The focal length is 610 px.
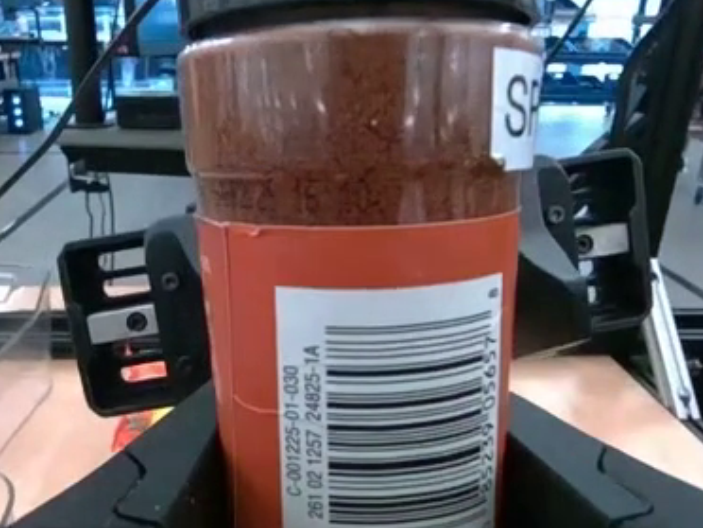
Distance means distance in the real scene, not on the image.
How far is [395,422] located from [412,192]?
0.081 ft

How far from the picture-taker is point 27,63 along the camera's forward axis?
5099mm

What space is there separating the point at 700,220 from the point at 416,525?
440.2 cm

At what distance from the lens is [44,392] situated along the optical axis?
0.512m

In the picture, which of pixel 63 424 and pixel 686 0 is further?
pixel 686 0

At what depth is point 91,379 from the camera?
0.184 meters

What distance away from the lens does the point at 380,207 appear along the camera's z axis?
64mm

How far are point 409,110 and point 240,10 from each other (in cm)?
2.1

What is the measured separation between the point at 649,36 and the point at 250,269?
1.918 feet

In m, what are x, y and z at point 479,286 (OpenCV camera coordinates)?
(0.014, 0.003, 0.070)

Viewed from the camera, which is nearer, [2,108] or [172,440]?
[172,440]

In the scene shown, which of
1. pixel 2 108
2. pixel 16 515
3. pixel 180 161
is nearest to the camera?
pixel 16 515

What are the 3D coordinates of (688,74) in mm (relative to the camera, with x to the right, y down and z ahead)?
(280, -158, 551)

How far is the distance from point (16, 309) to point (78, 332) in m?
0.494

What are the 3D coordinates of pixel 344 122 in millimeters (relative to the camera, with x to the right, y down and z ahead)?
(-1, -14, 62)

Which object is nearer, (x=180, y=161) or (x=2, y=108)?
(x=180, y=161)

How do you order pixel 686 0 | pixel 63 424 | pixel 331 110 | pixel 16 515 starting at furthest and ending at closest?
pixel 686 0
pixel 63 424
pixel 16 515
pixel 331 110

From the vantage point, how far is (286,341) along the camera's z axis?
67 mm

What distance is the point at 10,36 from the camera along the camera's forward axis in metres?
4.987

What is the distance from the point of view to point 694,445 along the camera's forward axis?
1.685ft

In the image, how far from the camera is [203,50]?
66 mm

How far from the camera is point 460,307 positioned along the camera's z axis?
0.224 feet

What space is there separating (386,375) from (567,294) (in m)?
0.067
